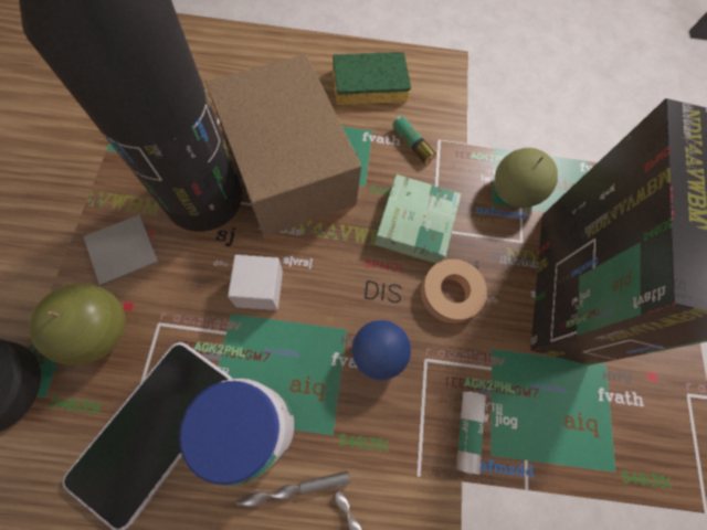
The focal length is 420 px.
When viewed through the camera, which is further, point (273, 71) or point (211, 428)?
point (273, 71)

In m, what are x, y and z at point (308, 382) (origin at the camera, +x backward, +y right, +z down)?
(-0.412, -0.044, 0.116)

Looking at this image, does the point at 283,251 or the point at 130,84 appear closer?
the point at 130,84

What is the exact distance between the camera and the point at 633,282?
0.297 meters

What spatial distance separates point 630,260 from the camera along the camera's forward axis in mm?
307

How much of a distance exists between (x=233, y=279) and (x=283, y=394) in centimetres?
12.2

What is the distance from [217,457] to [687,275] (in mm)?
327

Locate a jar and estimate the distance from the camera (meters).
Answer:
(235, 432), 0.285 meters

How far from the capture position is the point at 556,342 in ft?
1.271

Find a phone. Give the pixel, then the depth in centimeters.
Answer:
(140, 440), 37.8 centimeters

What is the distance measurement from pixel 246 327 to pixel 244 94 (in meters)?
0.240

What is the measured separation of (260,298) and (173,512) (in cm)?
20.1

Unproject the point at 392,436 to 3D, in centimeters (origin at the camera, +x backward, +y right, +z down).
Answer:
(-39.9, 3.8, 16.5)

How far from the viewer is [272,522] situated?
369 millimetres

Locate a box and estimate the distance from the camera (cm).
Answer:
[418,220], 45.1 cm

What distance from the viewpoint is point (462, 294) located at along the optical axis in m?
0.453

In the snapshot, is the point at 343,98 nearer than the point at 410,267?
No

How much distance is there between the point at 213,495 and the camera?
1.226 ft

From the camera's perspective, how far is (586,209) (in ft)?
1.283

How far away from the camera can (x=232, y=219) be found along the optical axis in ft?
1.533
